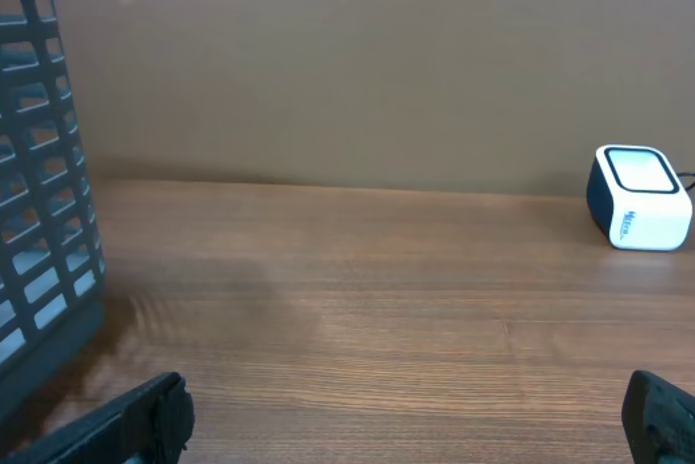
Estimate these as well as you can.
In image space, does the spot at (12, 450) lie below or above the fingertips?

The spot at (12, 450) appears below the fingertips in the picture.

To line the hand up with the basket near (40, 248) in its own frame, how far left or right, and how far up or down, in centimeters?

It's 24.3 cm to the left and 5.6 cm down in the gripper's frame.

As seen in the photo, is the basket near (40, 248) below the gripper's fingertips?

No.

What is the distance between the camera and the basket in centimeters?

I'd say 28.3 cm.

